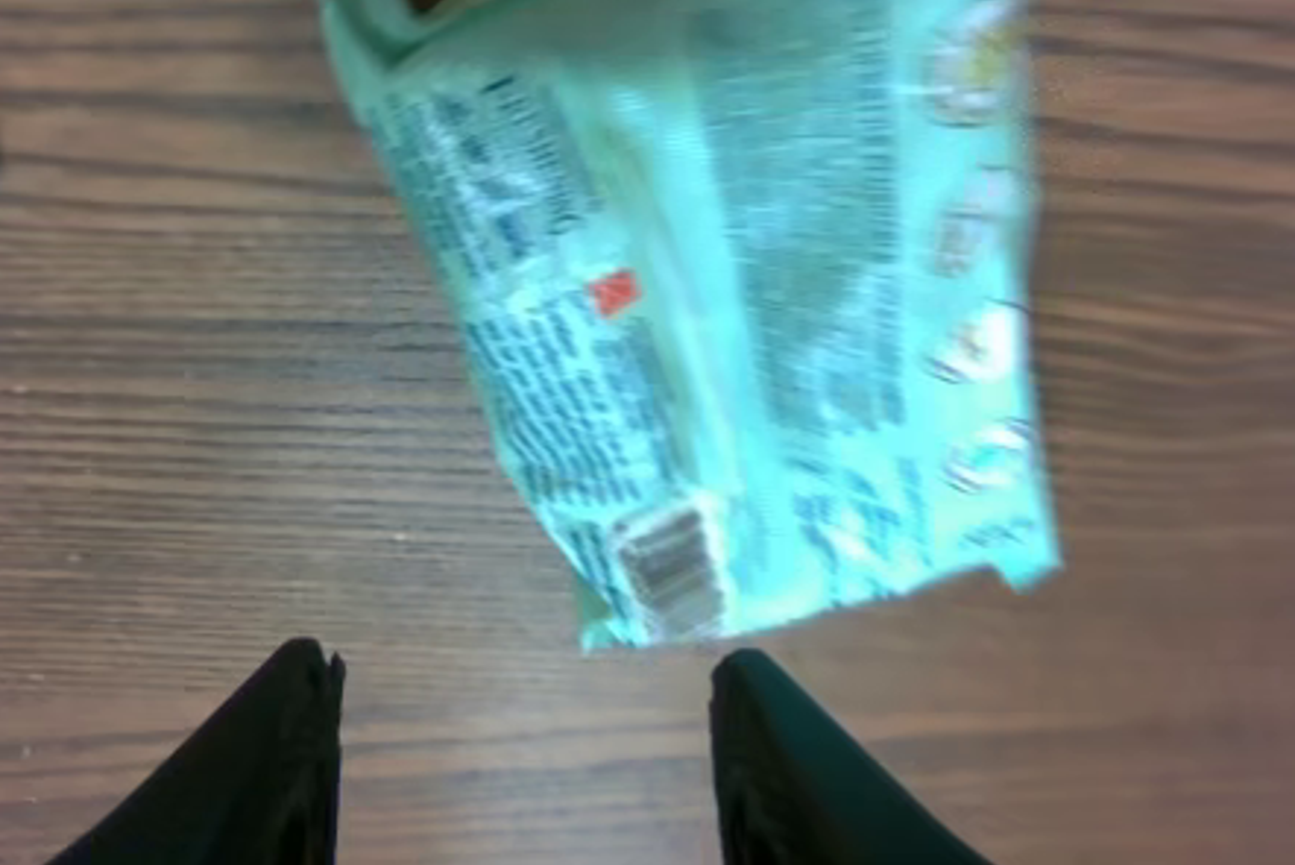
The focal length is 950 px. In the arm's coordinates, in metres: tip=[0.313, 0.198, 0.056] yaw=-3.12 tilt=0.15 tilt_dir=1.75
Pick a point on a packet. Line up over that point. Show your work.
Packet: pixel (692, 124)
Going straight down, the gripper lands at: (545, 471)
Error right in the picture ≈ 0.016 m
Error up in the picture ≈ 0.047 m
Picture right, in the arm's axes = (cos(yaw), sin(yaw)) = (cos(-3.12), sin(-3.12)) = (-1.000, -0.022)
Picture up, in the arm's axes = (-sin(yaw), cos(yaw)) = (0.022, -1.000)
Move = error right × picture right + error up × picture up = 0.016 × (-1.000, -0.022) + 0.047 × (0.022, -1.000) = (-0.015, -0.047) m
New position = tip + move = (0.313, 0.198) + (-0.015, -0.047) = (0.298, 0.151) m
Length of the move = √((-0.015)² + (-0.047)²) = 0.049 m
Lined up before the move (within 0.02 m)? 0.049 ≥ 0.02, so no
